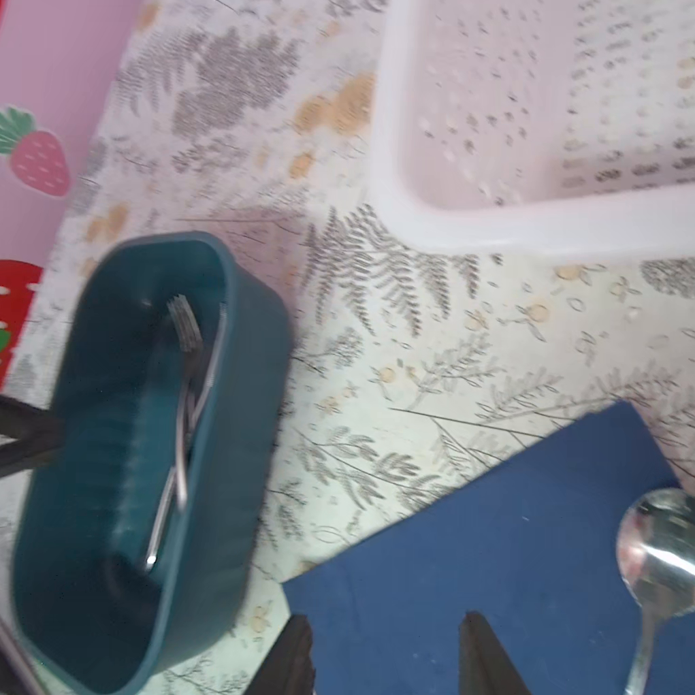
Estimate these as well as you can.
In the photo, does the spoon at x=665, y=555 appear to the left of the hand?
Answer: No.
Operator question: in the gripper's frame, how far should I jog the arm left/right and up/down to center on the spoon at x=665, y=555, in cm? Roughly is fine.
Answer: right by 11 and down by 5
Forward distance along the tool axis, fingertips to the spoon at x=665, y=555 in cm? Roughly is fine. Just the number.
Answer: 6
